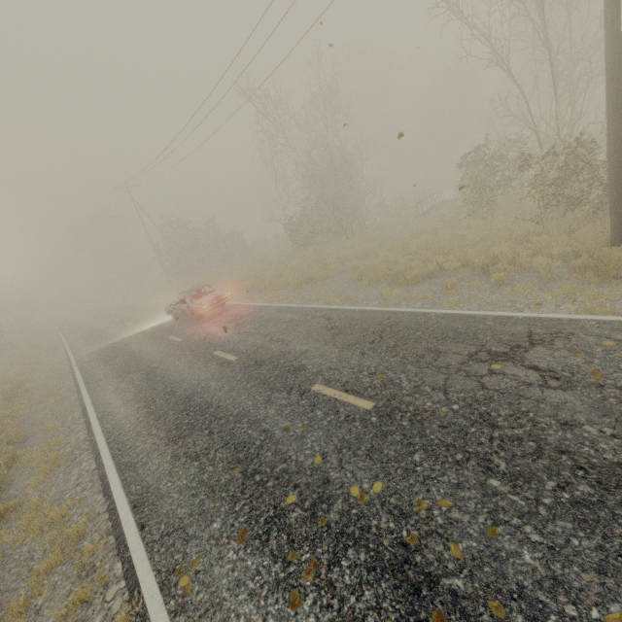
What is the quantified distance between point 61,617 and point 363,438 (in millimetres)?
4410

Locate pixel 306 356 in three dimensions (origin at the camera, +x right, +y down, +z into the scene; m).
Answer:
(-0.11, 1.11, 7.63)

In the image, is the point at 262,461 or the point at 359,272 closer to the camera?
the point at 262,461

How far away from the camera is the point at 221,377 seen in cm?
820

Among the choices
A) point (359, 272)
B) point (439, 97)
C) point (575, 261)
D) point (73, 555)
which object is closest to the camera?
point (73, 555)

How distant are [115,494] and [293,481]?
359 cm

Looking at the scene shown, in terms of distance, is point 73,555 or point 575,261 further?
point 575,261

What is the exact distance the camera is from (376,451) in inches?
169

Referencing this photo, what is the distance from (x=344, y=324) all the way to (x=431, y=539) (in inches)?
236

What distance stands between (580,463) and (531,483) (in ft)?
1.85

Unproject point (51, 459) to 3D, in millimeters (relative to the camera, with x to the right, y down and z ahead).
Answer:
(-6505, 3708, 7781)

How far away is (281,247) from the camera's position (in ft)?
102

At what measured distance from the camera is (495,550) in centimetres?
283

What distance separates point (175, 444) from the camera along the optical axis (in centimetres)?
620

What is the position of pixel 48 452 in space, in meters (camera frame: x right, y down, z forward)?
(-6.82, 3.67, 8.07)

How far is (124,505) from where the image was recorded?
17.0 ft

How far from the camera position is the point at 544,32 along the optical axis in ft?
33.6

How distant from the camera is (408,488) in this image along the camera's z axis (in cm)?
364

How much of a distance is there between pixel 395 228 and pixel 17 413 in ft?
70.4

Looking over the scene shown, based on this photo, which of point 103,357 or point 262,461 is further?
point 103,357

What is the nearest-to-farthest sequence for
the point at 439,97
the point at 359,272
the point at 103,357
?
the point at 359,272 → the point at 103,357 → the point at 439,97

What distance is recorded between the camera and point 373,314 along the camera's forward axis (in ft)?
28.8
